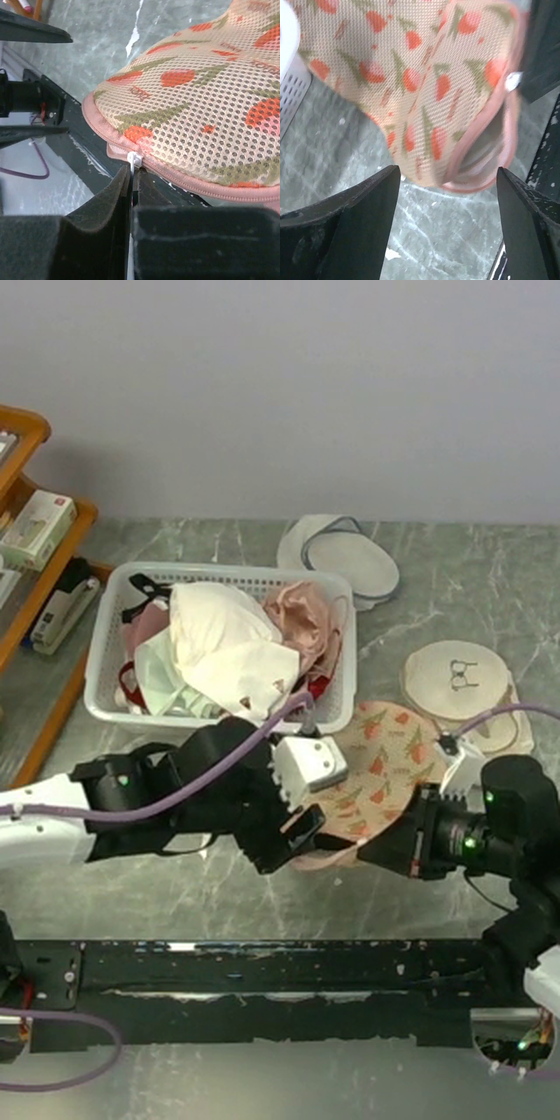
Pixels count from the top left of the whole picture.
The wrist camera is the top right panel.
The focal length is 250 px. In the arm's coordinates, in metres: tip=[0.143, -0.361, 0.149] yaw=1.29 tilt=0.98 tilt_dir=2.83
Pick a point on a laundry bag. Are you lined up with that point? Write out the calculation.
Laundry bag: at (439, 87)
Spot straight below the gripper: (448, 170)
Error right in the picture ≈ -0.008 m
Error up in the picture ≈ 0.063 m
Picture right, in the arm's axes = (cos(yaw), sin(yaw)) = (cos(1.29), sin(1.29)) = (0.277, 0.961)
Picture up, in the arm's axes = (-sin(yaw), cos(yaw)) = (-0.961, 0.277)
Move = error right × picture right + error up × picture up = -0.008 × (0.277, 0.961) + 0.063 × (-0.961, 0.277) = (-0.063, 0.010) m
Target = tip + move = (0.143, -0.361) + (-0.063, 0.010) = (0.080, -0.351) m
Length of the move = √((-0.063)² + 0.010²) = 0.064 m
Lined up (within 0.02 m)? 0.064 ≥ 0.02, so no
